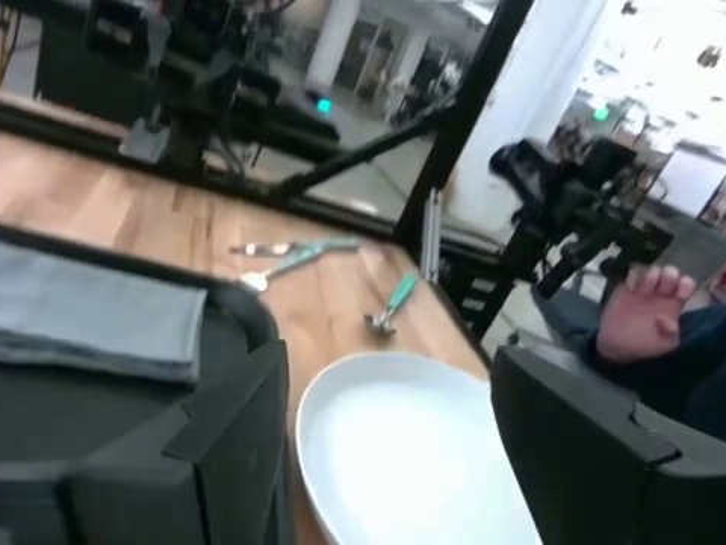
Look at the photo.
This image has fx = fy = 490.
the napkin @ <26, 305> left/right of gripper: left
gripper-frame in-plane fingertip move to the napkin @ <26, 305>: left by 22 centimetres, down by 7 centimetres
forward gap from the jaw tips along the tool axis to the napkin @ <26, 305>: 20 centimetres
